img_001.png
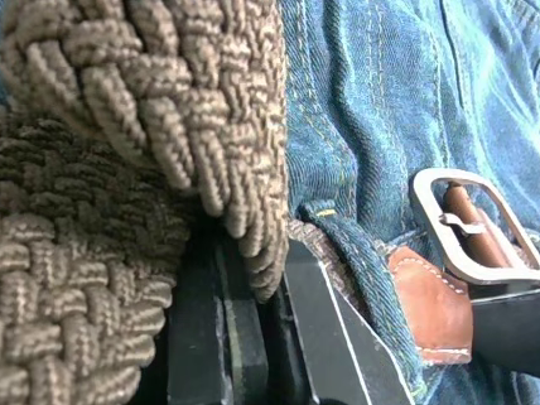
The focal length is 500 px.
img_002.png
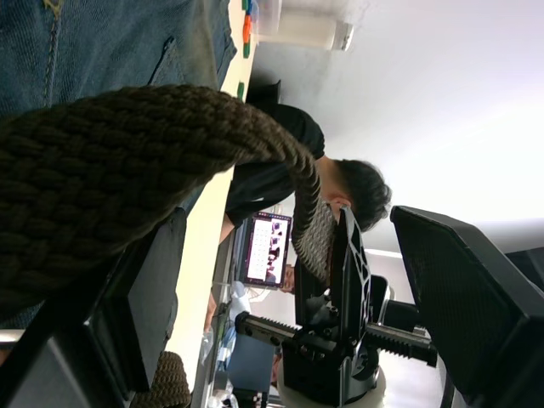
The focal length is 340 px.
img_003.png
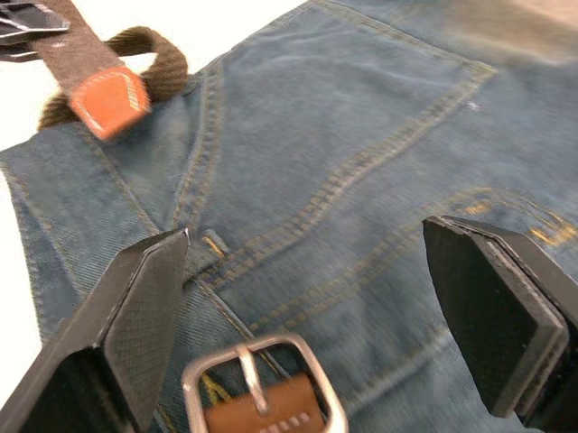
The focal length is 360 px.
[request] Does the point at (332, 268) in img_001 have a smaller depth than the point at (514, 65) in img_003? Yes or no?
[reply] yes
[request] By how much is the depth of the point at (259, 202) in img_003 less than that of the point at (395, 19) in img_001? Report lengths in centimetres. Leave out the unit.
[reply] 4.1
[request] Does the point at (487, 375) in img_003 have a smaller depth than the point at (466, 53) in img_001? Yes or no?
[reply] yes
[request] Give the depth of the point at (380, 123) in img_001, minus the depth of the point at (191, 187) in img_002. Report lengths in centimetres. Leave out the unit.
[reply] 10.8
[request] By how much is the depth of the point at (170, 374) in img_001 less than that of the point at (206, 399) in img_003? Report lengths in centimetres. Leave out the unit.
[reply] 5.7
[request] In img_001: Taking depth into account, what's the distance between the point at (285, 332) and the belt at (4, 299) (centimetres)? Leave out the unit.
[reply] 3.4
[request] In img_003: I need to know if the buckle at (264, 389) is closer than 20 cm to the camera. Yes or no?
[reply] yes
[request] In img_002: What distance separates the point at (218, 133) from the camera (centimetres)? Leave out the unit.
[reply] 6.5
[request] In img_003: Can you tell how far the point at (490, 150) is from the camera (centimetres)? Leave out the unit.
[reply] 17.4
